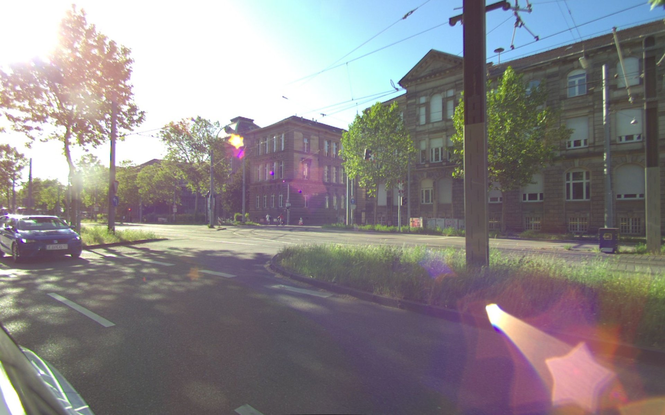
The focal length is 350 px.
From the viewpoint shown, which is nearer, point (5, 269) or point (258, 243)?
point (5, 269)

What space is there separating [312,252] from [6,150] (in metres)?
61.2

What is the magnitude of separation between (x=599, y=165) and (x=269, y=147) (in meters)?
45.4

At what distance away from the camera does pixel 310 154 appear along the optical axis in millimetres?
59684

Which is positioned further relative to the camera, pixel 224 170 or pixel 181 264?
pixel 224 170

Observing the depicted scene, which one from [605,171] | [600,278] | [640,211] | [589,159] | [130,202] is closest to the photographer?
[600,278]

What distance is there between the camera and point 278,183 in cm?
5702

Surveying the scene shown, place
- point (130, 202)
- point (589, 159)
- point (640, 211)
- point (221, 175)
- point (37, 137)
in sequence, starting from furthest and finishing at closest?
1. point (130, 202)
2. point (221, 175)
3. point (589, 159)
4. point (640, 211)
5. point (37, 137)

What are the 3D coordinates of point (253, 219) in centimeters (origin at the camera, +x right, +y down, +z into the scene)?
(-1326, 238, 6213)

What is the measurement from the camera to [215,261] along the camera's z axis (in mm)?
10586

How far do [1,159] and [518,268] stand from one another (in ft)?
219

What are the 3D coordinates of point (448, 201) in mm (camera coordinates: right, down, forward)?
(13086, -541, 37272)

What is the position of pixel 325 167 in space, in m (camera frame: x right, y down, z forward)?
(-0.36, -6.82, 63.20)

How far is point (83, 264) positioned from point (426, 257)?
10.1 m

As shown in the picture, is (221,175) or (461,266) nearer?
(461,266)

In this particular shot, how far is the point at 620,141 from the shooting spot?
28.3 meters

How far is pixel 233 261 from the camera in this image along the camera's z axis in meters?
10.6

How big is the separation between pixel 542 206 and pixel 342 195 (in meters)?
37.9

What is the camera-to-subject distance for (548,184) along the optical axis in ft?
103

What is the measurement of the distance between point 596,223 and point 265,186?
45.7 meters

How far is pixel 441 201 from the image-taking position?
3782 centimetres

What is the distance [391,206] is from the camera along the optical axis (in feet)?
142

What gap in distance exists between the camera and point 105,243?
15.9m
